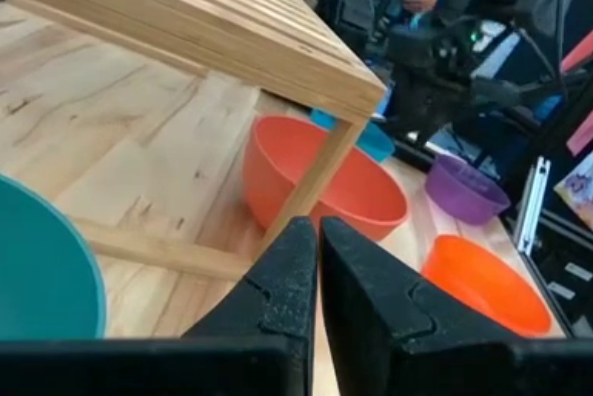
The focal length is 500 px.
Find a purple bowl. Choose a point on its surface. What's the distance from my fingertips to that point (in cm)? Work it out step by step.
Where the fingertips would meet: pixel (317, 240), depth: about 11.0 cm
Purple bowl: pixel (462, 191), depth: about 69.4 cm
Ahead = object depth - fingertip depth = 69.4 - 11.0 = 58.4 cm
Right of the fingertips: about 25.6 cm
Down from the fingertips: about 3.5 cm
Distance = sqrt(ahead^2 + right^2 + down^2) = sqrt(58.4^2 + 25.6^2 + 3.5^2) = 63.9 cm
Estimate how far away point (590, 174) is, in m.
3.408
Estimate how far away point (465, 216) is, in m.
0.704
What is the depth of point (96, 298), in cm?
21.2
